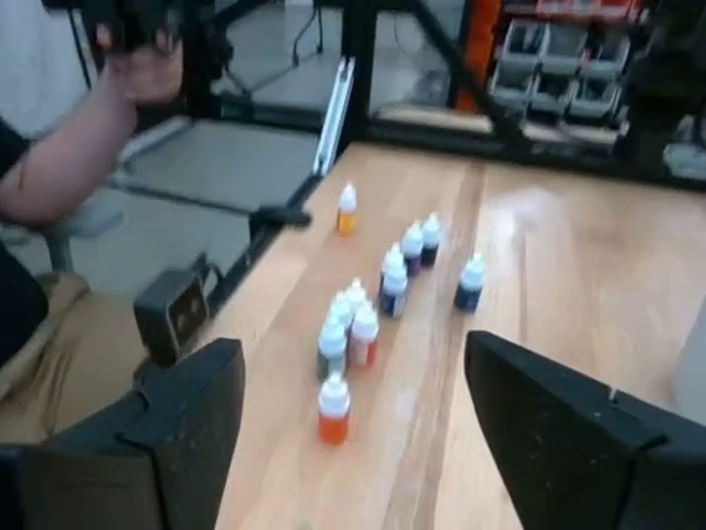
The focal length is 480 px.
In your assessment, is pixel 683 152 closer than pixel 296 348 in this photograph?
No

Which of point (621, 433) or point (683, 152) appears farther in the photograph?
point (683, 152)

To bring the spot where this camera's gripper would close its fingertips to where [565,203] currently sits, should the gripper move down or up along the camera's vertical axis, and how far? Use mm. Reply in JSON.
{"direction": "up", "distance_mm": 87}

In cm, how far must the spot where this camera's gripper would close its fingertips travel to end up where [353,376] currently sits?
22.6

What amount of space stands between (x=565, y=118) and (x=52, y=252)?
205.0 cm

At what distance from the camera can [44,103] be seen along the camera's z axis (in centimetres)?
233.0

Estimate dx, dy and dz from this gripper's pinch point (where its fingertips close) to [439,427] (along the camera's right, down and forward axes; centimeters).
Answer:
(5.2, 8.1, 19.0)

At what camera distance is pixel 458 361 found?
347 millimetres

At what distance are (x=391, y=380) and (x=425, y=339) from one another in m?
0.050

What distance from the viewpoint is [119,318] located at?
2.187 feet

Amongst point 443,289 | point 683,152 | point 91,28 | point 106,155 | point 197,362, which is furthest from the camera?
point 106,155

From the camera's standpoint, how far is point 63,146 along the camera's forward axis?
2.094ft

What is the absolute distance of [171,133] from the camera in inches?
109.33

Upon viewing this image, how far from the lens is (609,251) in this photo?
480 mm

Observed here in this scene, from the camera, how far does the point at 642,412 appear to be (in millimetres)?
68

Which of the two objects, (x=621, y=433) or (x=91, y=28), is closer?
(x=621, y=433)

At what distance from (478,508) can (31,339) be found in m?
0.596

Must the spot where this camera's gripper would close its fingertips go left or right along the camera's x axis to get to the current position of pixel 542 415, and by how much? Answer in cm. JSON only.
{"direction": "right", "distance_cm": 2.9}

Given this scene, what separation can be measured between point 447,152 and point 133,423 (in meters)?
0.630

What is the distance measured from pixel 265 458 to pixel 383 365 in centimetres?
10.6

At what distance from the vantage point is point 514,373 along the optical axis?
86 mm

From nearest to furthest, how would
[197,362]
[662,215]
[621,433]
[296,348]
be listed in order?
[621,433]
[197,362]
[296,348]
[662,215]

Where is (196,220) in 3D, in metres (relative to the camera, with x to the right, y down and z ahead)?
(-0.670, -0.191, 1.985)

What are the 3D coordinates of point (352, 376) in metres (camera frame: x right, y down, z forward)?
(-0.001, 0.076, 0.328)

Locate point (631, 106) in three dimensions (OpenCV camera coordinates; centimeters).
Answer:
(32.1, -18.3, 58.1)

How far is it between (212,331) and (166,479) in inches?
11.97

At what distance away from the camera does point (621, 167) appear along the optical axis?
1.989 feet
